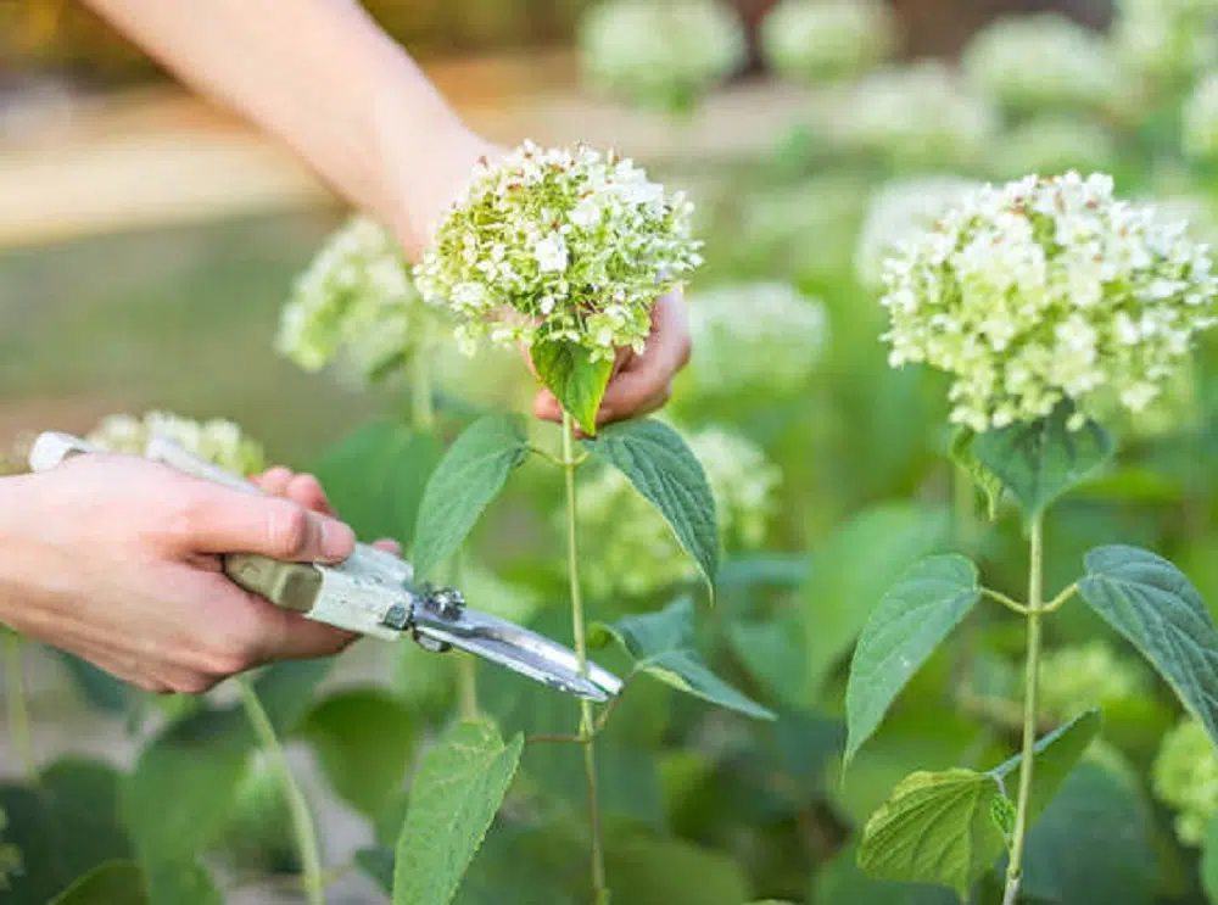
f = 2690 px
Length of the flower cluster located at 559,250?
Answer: approx. 9.5 cm
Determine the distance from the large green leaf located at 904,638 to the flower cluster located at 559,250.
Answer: approx. 17.0 cm
